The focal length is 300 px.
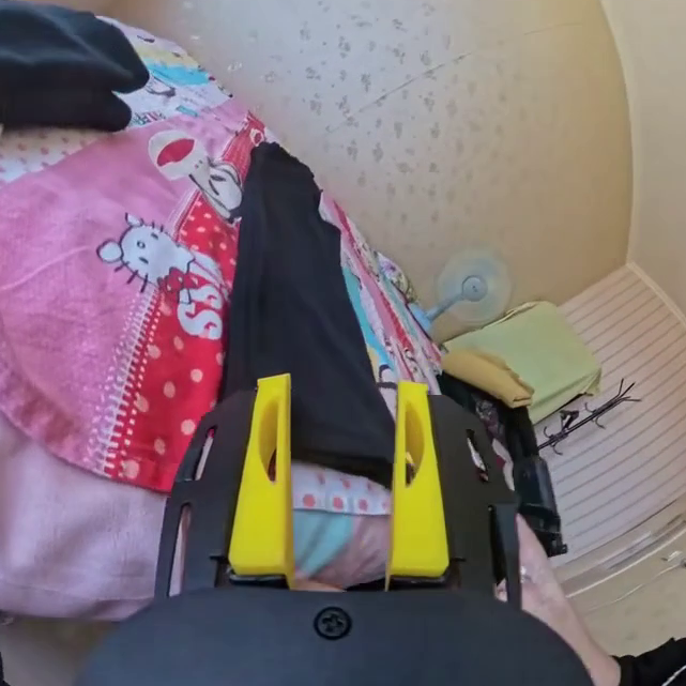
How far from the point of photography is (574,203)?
1664 millimetres

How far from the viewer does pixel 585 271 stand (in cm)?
215.1

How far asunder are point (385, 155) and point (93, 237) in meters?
1.577

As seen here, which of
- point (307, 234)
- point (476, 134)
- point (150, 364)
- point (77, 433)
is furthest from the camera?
point (476, 134)

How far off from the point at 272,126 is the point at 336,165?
1.201 ft

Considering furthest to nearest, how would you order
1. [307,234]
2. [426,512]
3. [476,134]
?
[476,134] → [307,234] → [426,512]

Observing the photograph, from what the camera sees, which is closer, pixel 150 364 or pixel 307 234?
pixel 150 364

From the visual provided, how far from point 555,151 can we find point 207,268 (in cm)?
215.0

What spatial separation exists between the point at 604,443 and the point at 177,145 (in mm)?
2960

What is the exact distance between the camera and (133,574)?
0.086m

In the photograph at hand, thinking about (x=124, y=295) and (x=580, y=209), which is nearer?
(x=124, y=295)

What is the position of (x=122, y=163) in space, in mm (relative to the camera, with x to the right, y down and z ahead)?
(-210, -183, 222)

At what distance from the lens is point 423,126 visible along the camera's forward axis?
1.307m

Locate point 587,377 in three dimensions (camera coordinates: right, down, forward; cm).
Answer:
(191.0, 19.8, 190.2)

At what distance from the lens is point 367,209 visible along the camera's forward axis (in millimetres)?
1592

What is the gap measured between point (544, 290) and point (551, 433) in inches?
47.47

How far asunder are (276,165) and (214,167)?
0.931 ft

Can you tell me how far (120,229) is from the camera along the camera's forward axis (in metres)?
0.177

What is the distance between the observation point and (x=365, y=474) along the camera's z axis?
243 millimetres

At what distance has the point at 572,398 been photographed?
1983mm

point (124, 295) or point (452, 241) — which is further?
point (452, 241)

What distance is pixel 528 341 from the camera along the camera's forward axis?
2.229 meters

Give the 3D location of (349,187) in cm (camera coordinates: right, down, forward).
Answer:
(3.1, -81.4, 149.3)
